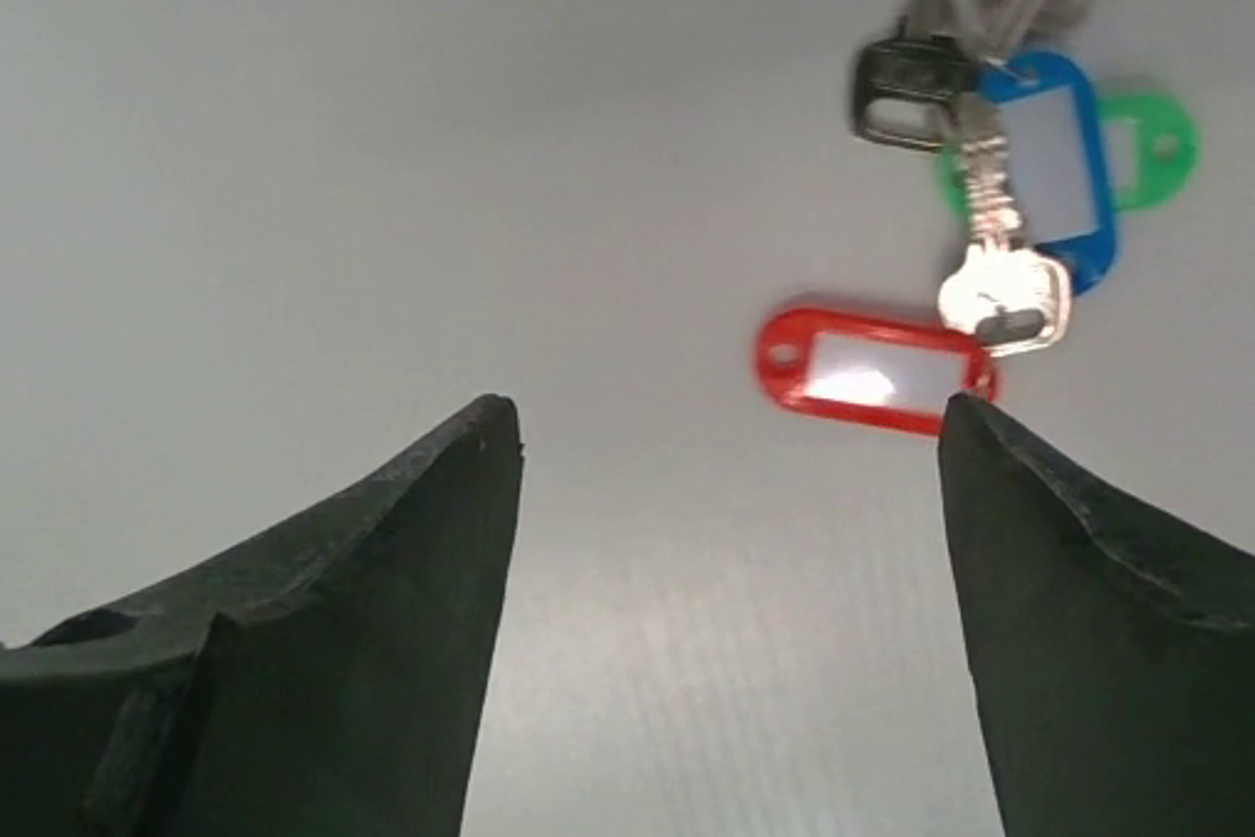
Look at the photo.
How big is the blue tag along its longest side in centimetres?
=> About 4.6 cm
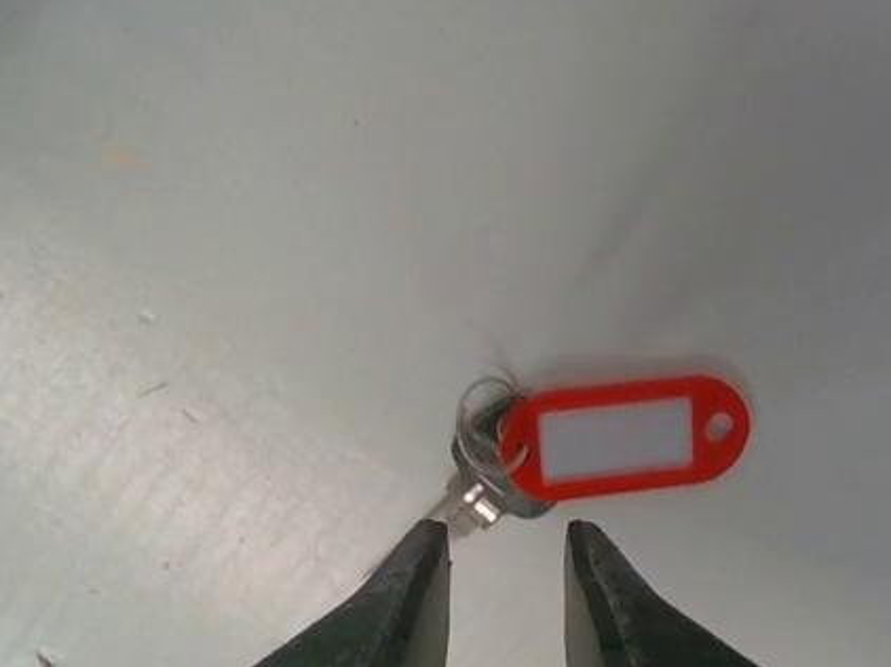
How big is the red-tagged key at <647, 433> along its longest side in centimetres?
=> About 4.9 cm
